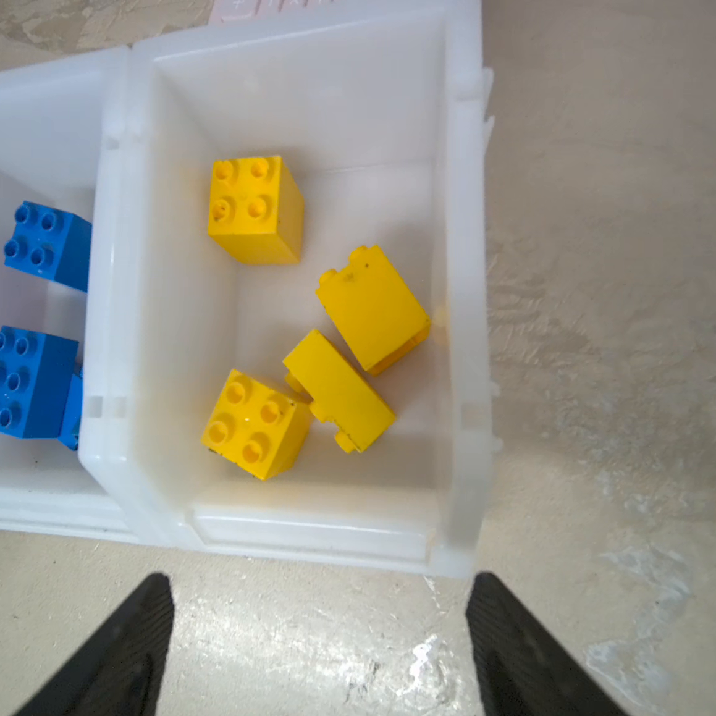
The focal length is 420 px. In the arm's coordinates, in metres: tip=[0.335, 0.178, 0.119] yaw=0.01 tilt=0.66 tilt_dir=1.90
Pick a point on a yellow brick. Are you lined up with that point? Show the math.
Yellow brick: at (379, 315)
Spot straight below the gripper: (357, 538)
Error right in the image ≈ 0.011 m
Error up in the image ≈ 0.079 m
Image right, in the arm's axes = (cos(yaw), sin(yaw)) = (cos(0.01), sin(0.01)) = (1.000, 0.010)
Image up, in the arm's axes = (-sin(yaw), cos(yaw)) = (-0.010, 1.000)
Move = error right · image right + error up · image up = 0.011 · (1.000, 0.010) + 0.079 · (-0.010, 1.000) = (0.010, 0.079) m
Goal = tip + move = (0.335, 0.178) + (0.010, 0.079) = (0.345, 0.257) m
Length of the move = √(0.010² + 0.079²) = 0.080 m
Lined up (within 0.02 m)? 0.080 ≥ 0.02, so no
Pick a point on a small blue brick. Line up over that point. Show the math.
Small blue brick: at (28, 377)
Spot straight below the gripper: (357, 538)
Error right in the image ≈ -0.155 m
Error up in the image ≈ 0.062 m
Image right, in the arm's axes = (cos(yaw), sin(yaw)) = (cos(0.01), sin(0.01)) = (1.000, 0.010)
Image up, in the arm's axes = (-sin(yaw), cos(yaw)) = (-0.010, 1.000)
Move = error right · image right + error up · image up = -0.155 · (1.000, 0.010) + 0.062 · (-0.010, 1.000) = (-0.156, 0.060) m
Goal = tip + move = (0.335, 0.178) + (-0.156, 0.060) = (0.179, 0.238) m
Length of the move = √((-0.156)² + 0.060²) = 0.167 m
Lined up before the move (within 0.02 m)? 0.167 ≥ 0.02, so no
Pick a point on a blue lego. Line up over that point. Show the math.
Blue lego: at (49, 243)
Spot straight below the gripper: (357, 538)
Error right in the image ≈ -0.143 m
Error up in the image ≈ 0.120 m
Image right, in the arm's axes = (cos(yaw), sin(yaw)) = (cos(0.01), sin(0.01)) = (1.000, 0.010)
Image up, in the arm's axes = (-sin(yaw), cos(yaw)) = (-0.010, 1.000)
Move = error right · image right + error up · image up = -0.143 · (1.000, 0.010) + 0.120 · (-0.010, 1.000) = (-0.144, 0.119) m
Goal = tip + move = (0.335, 0.178) + (-0.144, 0.119) = (0.191, 0.297) m
Length of the move = √((-0.144)² + 0.119²) = 0.187 m
Lined up before the move (within 0.02 m)? 0.187 ≥ 0.02, so no
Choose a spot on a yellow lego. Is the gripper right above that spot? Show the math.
Yellow lego: at (255, 202)
Spot straight below the gripper: (357, 538)
Error right in the image ≈ -0.038 m
Error up in the image ≈ 0.124 m
Image right, in the arm's axes = (cos(yaw), sin(yaw)) = (cos(0.01), sin(0.01)) = (1.000, 0.010)
Image up, in the arm's axes = (-sin(yaw), cos(yaw)) = (-0.010, 1.000)
Move = error right · image right + error up · image up = -0.038 · (1.000, 0.010) + 0.124 · (-0.010, 1.000) = (-0.039, 0.124) m
Goal = tip + move = (0.335, 0.178) + (-0.039, 0.124) = (0.296, 0.302) m
Length of the move = √((-0.039)² + 0.124²) = 0.130 m
Lined up (within 0.02 m)? 0.130 ≥ 0.02, so no
